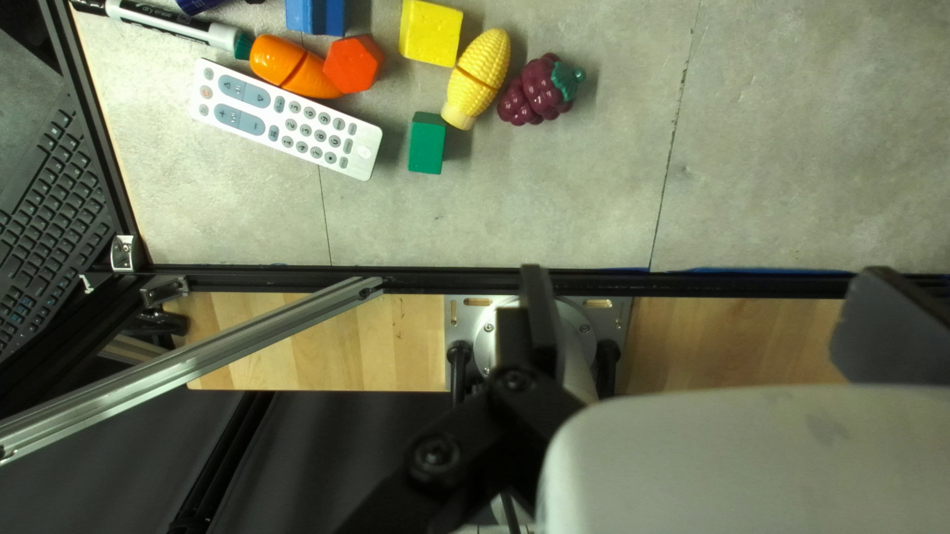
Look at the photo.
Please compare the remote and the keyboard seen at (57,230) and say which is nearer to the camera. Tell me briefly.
It's the remote.
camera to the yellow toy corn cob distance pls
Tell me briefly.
I'd estimate 15.4in.
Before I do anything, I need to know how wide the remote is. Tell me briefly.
It's about 1.8in across.
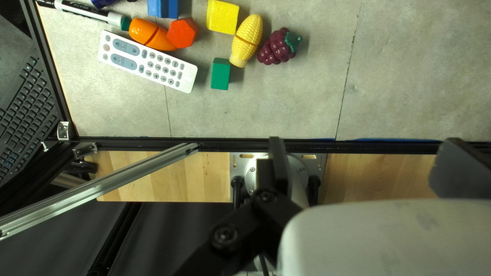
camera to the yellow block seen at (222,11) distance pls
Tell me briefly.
I'd estimate 15.0in.
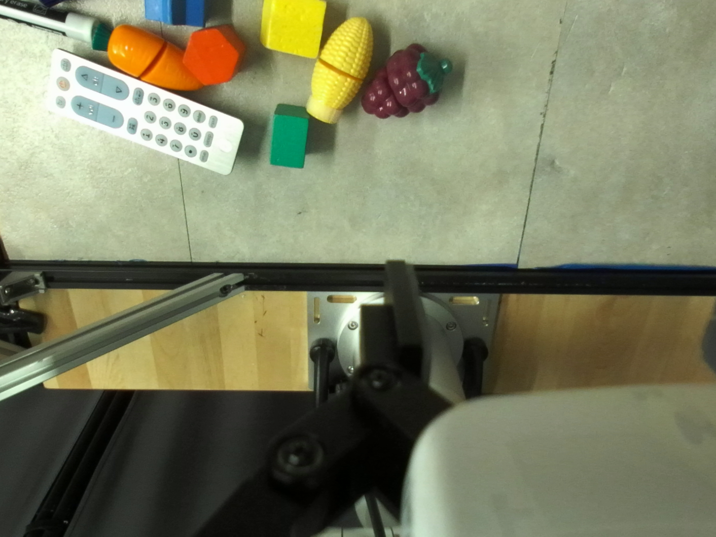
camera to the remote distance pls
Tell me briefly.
I'd estimate 16.4in.
